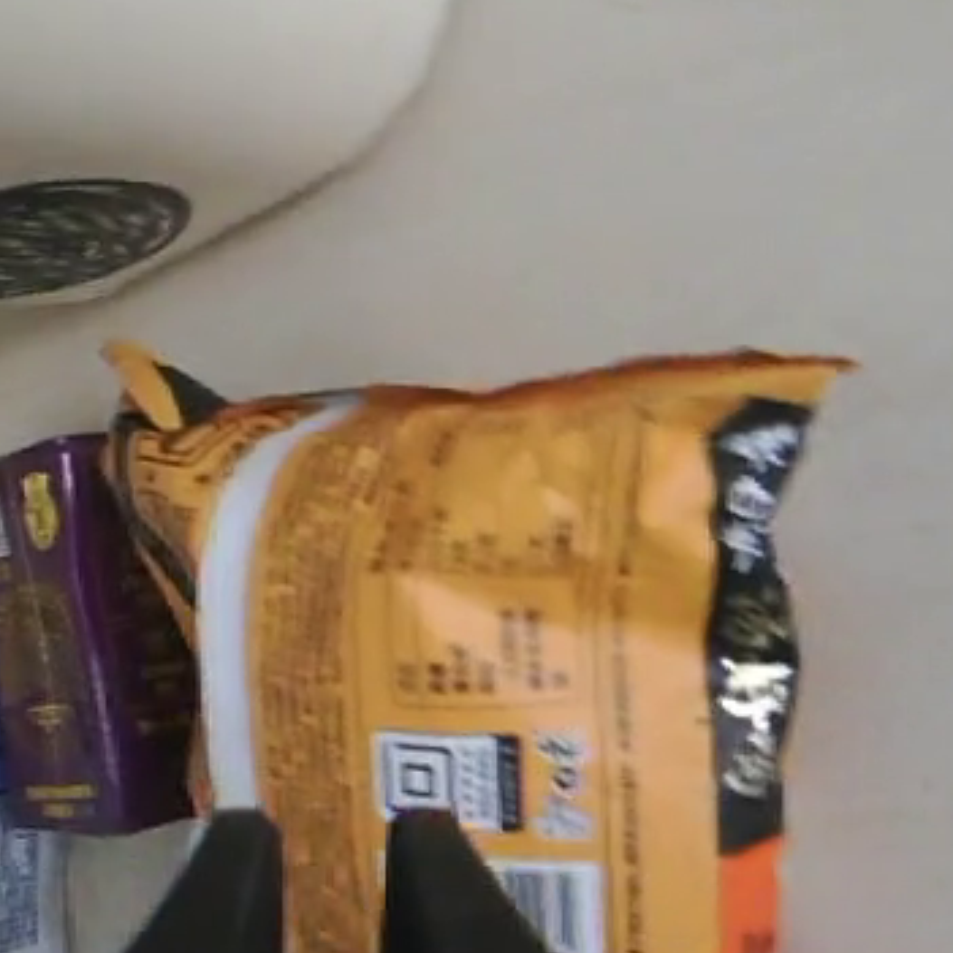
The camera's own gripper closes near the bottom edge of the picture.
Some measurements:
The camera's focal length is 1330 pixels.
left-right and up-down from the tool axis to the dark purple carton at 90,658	5 centimetres to the left, 5 centimetres down
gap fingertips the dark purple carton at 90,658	17 centimetres
